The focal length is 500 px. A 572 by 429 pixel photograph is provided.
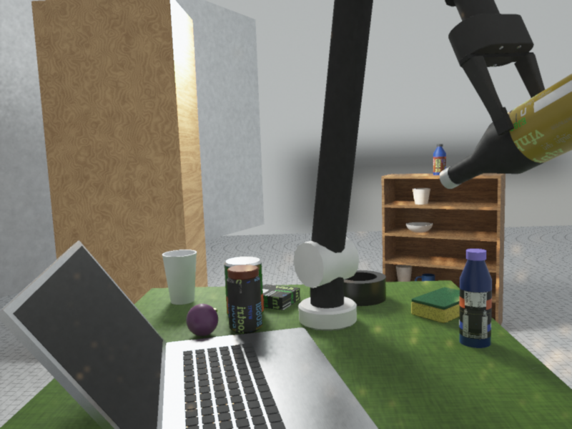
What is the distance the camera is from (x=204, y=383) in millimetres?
678

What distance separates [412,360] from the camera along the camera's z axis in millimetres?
756

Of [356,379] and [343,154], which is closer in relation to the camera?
[356,379]

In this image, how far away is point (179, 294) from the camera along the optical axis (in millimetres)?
1075

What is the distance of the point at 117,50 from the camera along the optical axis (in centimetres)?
208.2

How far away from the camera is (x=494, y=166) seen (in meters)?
0.636

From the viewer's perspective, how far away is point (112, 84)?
2.101 m

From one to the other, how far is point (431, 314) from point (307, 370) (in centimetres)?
32.2

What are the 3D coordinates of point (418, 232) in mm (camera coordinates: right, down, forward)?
(700, 92, 2633)

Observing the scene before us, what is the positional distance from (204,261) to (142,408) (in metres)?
2.010

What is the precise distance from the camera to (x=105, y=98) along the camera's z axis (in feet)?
6.922

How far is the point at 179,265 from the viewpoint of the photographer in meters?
1.060

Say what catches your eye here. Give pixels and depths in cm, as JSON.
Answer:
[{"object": "box", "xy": [279, 296], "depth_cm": 102.1}, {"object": "laptop", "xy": [174, 375], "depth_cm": 71.0}, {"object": "ball", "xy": [201, 319], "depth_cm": 86.3}, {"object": "bottle", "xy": [524, 141], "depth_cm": 58.4}]

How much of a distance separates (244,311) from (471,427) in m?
0.426

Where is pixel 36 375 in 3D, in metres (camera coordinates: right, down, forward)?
(-1.085, 0.700, 2.165)

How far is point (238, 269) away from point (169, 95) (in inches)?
55.27

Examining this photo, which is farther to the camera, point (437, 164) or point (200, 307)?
point (437, 164)

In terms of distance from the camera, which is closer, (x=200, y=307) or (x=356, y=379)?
(x=356, y=379)
